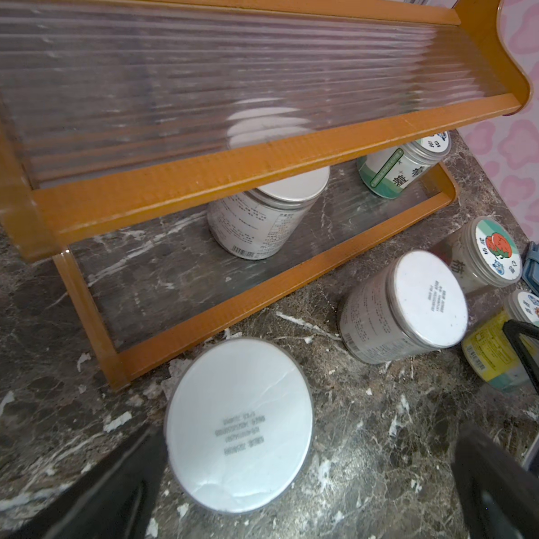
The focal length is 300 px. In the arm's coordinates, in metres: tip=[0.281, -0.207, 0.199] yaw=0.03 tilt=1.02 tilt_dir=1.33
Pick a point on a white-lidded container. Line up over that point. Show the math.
White-lidded container: pixel (240, 410)
Going straight down, the gripper lands at: (244, 441)
Offset right in the image ~ -0.004 m
Offset up in the image ~ 0.014 m
Image right, in the arm's axes = (cos(yaw), sin(yaw)) = (cos(0.03), sin(0.03)) = (1.000, 0.030)
Image up, in the arm's axes = (-sin(yaw), cos(yaw)) = (-0.030, 1.000)
Move = offset right * image right + offset up * image up = -0.004 * (1.000, 0.030) + 0.014 * (-0.030, 1.000) = (-0.004, 0.014) m
Goal = tip + move = (0.281, -0.207) + (-0.004, 0.014) = (0.277, -0.193) m
Distance to move = sqrt((-0.004)**2 + 0.014**2) = 0.015 m
Already lined up (within 0.02 m)? 0.015 < 0.02, so yes
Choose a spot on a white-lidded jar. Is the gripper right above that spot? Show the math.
White-lidded jar: pixel (402, 317)
Going straight down, the gripper lands at: (244, 441)
Offset right in the image ~ 0.125 m
Offset up in the image ~ 0.084 m
Image right, in the arm's axes = (cos(yaw), sin(yaw)) = (cos(0.03), sin(0.03)) = (1.000, 0.030)
Image up, in the arm's axes = (-sin(yaw), cos(yaw)) = (-0.030, 1.000)
Move = offset right * image right + offset up * image up = 0.125 * (1.000, 0.030) + 0.084 * (-0.030, 1.000) = (0.122, 0.088) m
Goal = tip + move = (0.281, -0.207) + (0.122, 0.088) = (0.403, -0.119) m
Distance to move = sqrt(0.122**2 + 0.088**2) = 0.150 m
Lined up (within 0.02 m)? 0.150 >= 0.02, so no
